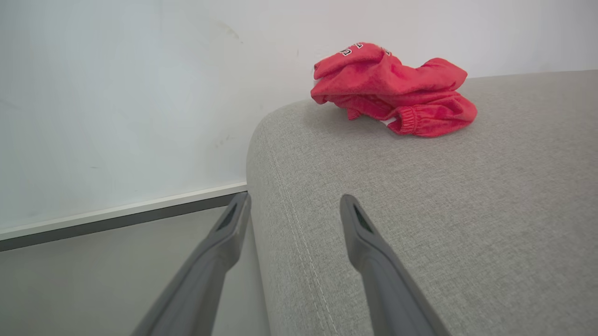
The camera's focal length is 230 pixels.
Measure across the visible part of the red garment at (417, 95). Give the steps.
Physical span ≈ 18.3 cm
Opposite edges: (314, 73), (476, 108)
Apparent span = √((476 - 314)² + (108 - 73)²) = 166 px
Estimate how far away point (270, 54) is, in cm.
44.9
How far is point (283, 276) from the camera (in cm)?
20.0
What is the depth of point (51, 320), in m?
0.433
